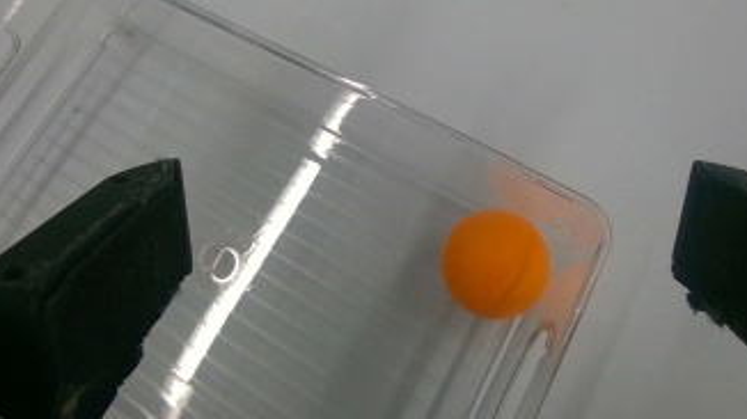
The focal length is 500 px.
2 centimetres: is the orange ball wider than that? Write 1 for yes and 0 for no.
1
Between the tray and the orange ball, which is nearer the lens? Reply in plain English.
The orange ball is the nearer one.
